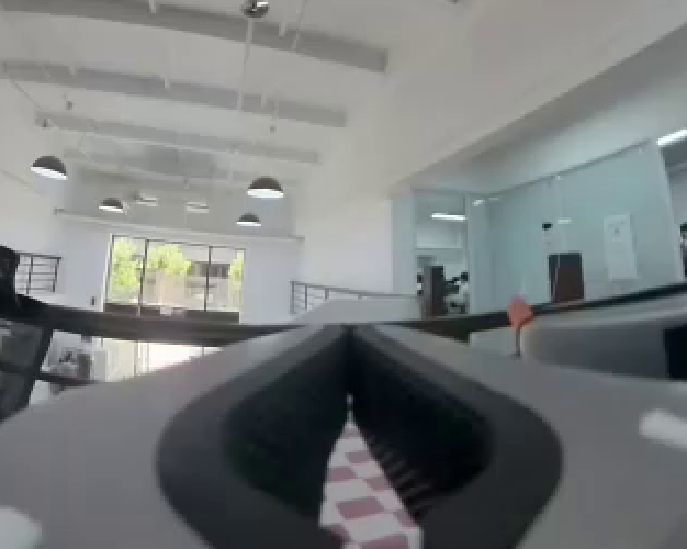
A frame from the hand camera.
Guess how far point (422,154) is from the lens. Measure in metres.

3.010m.

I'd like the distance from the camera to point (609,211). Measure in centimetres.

295.1cm.

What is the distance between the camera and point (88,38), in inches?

99.6in.

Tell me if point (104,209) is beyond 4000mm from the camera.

Yep.

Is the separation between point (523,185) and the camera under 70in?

Nope.

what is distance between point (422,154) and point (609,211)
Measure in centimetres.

212.0cm.

